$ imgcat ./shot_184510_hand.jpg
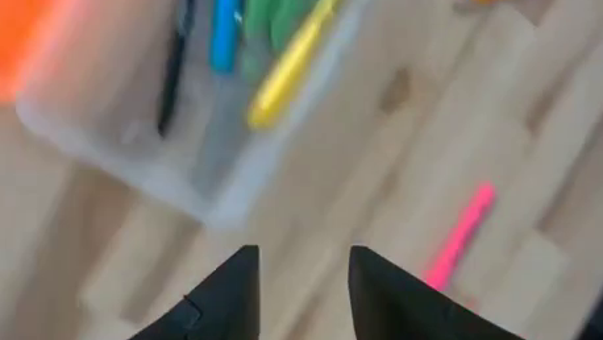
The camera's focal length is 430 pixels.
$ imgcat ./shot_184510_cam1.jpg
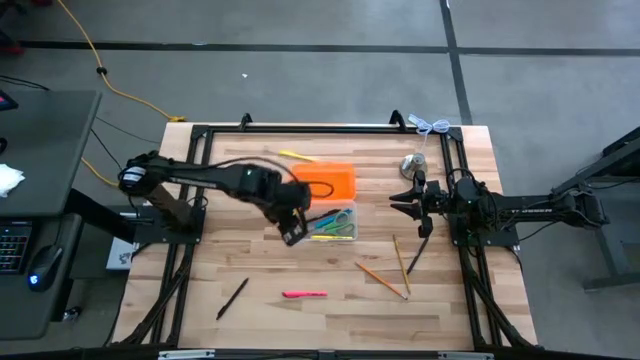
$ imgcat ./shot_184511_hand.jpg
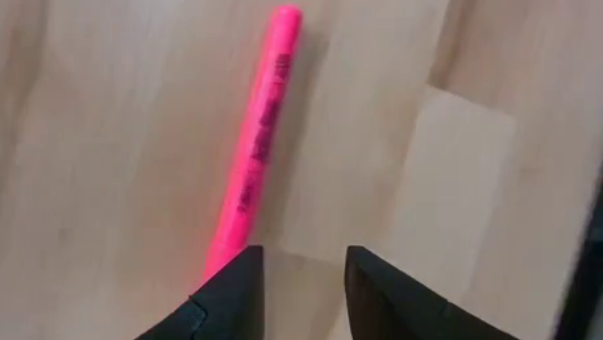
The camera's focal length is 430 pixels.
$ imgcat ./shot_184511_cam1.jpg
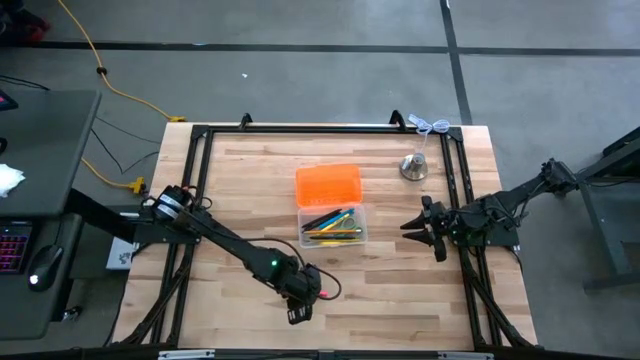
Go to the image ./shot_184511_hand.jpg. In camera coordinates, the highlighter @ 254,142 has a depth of 13.7 cm.
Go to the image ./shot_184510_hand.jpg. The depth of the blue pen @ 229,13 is 25.2 cm.
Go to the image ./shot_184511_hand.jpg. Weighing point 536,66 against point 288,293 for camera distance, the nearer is point 288,293.
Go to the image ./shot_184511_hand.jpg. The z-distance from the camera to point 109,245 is 12.8 cm.
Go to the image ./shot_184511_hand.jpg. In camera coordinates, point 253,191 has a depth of 13.8 cm.
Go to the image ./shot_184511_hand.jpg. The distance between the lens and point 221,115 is 13.8 cm.
